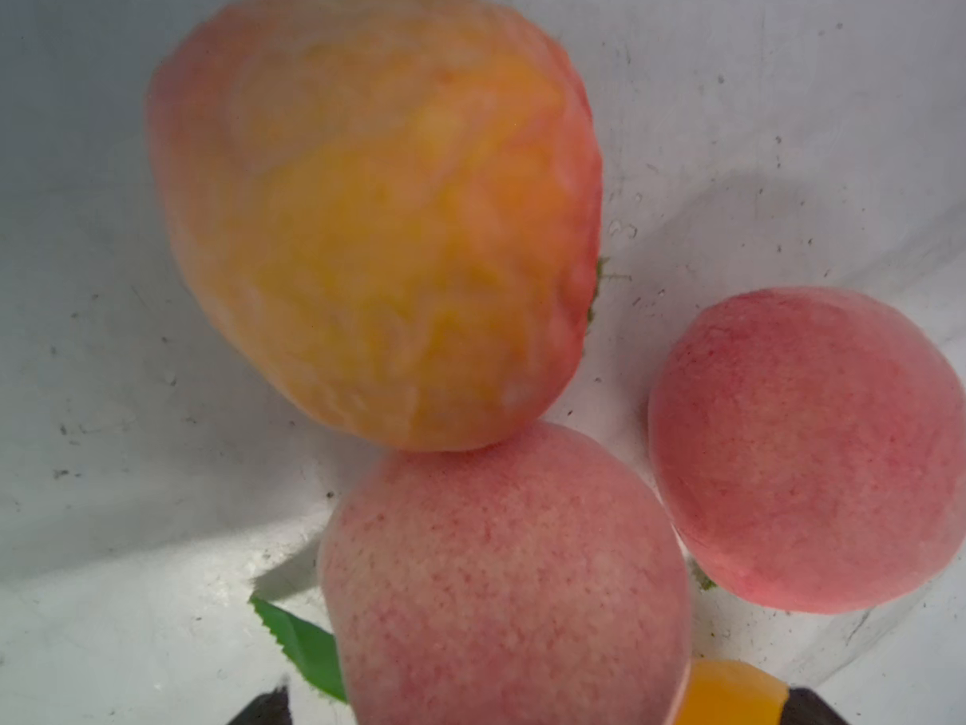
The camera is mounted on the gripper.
In the image, to point at the wrinkled orange-yellow toy peach located at column 372, row 124, up or down for the end effector?
Answer:
up
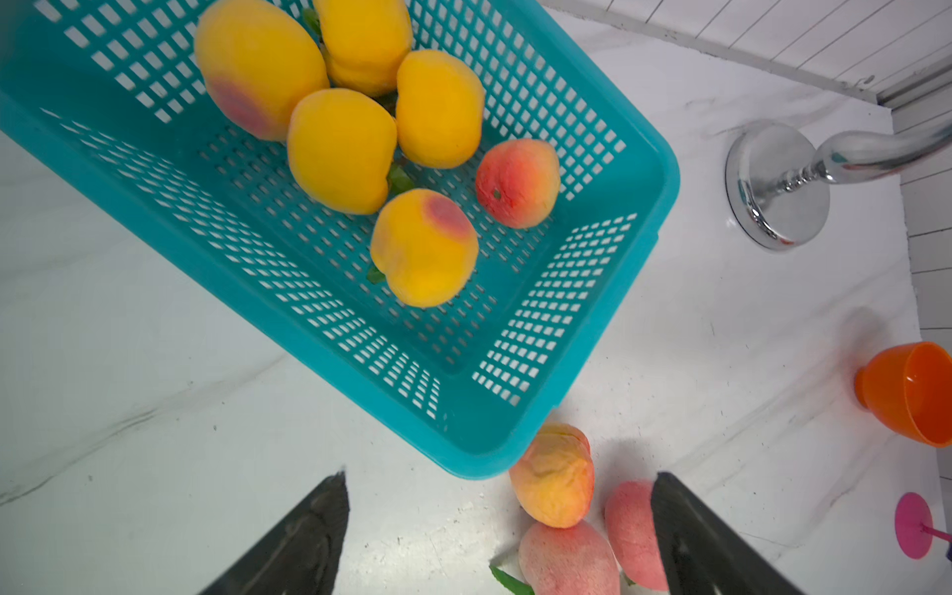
In the image, to point at the orange-pink peach located at column 517, row 174, up or down for the end effector?
Answer:
up
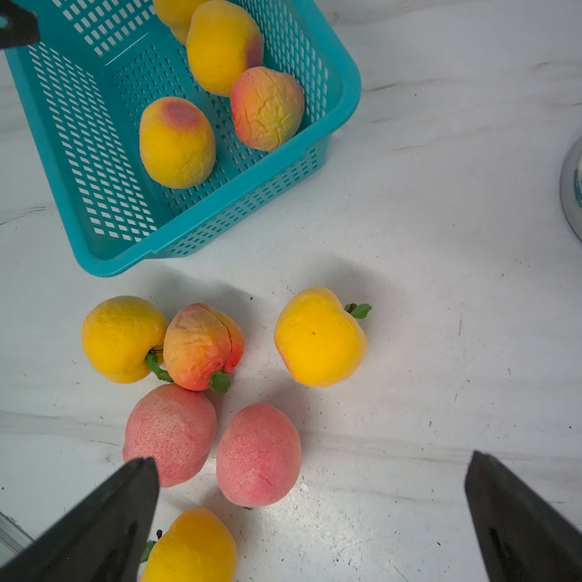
In the image, to point at the yellow peach located at column 177, row 134, up or down for the end effector?
Answer:
up
